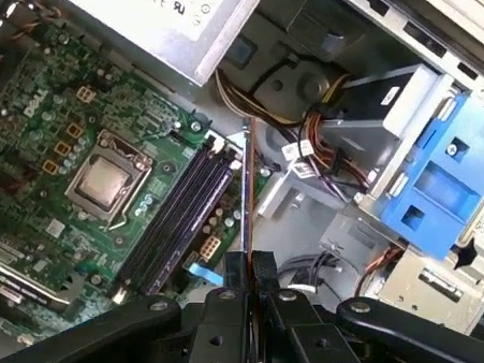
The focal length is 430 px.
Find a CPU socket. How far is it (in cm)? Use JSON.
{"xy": [115, 169], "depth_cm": 35.8}
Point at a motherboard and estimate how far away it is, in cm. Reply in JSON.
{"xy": [87, 194], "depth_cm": 35.9}
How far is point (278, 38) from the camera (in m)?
0.379
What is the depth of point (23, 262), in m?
0.305
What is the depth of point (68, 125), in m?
0.358
